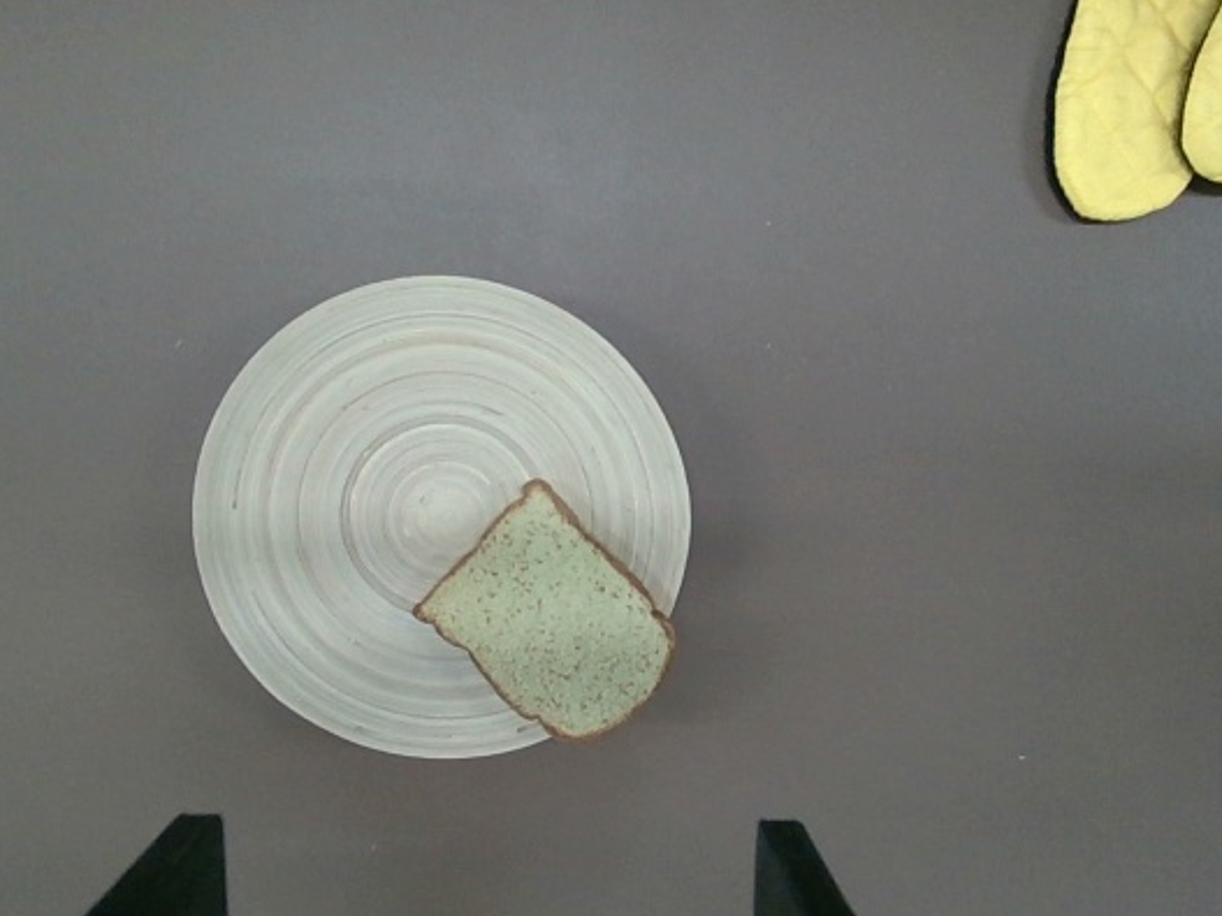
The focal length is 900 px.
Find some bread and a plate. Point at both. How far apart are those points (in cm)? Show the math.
Bread: at (550, 613), depth ≈ 55.1 cm
Plate: at (339, 513), depth ≈ 56.8 cm
Difference across the image ≈ 14.6 cm
Depth difference = 56.8 - 55.1 = 1.7 cm
Distance = √(difference across the image² + depth difference²) = √(14.6² + 1.7²) = 14.7 cm
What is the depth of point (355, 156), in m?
0.54
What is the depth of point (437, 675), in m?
0.58
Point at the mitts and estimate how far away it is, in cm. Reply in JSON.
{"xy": [1160, 70], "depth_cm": 54.1}
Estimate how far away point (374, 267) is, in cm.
55.2
